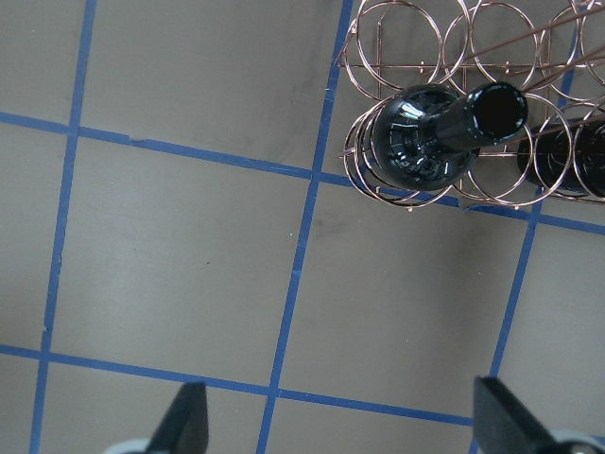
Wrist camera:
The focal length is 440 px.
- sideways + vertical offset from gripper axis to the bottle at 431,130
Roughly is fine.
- Right: 6 cm; up: 11 cm
